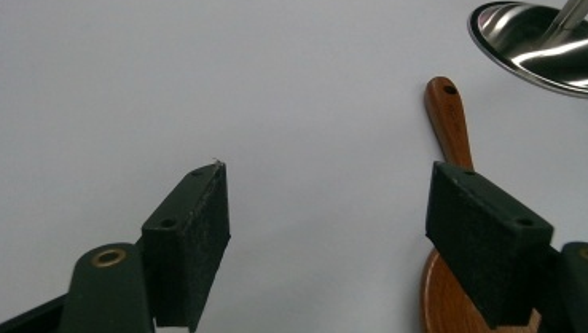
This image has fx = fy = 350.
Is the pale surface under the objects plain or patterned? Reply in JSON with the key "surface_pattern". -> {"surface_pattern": "plain"}
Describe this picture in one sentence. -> Two dark gripper fingers reach over a plain whitish surface, with a brown wooden utensil partly behind the right finger and a shiny round metal object in the top right corner.
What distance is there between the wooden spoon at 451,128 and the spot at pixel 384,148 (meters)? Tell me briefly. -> Just about 0.045m.
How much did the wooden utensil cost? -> The photo doesn't show what it cost, so I can't tell.
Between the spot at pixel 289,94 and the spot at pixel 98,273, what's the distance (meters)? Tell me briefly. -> Straight line: 0.191m.
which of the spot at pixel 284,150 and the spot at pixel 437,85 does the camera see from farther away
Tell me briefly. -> That's the spot at pixel 437,85.
